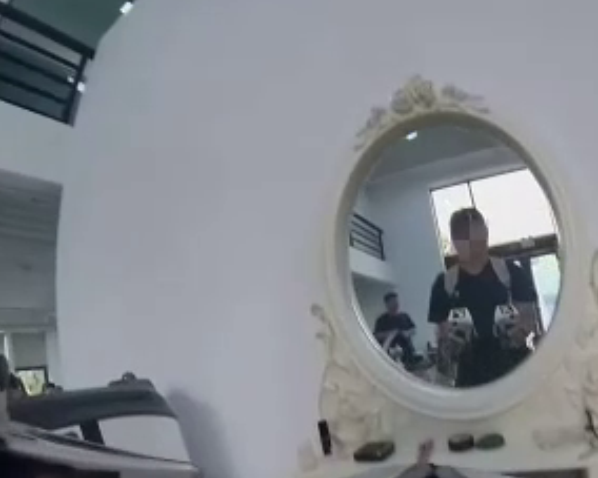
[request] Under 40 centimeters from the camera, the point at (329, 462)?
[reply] No
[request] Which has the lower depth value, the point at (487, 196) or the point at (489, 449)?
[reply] The point at (489, 449)
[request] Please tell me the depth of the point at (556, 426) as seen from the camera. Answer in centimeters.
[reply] 35.0 centimeters
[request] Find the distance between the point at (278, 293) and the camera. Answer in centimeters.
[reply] 78.1 centimeters
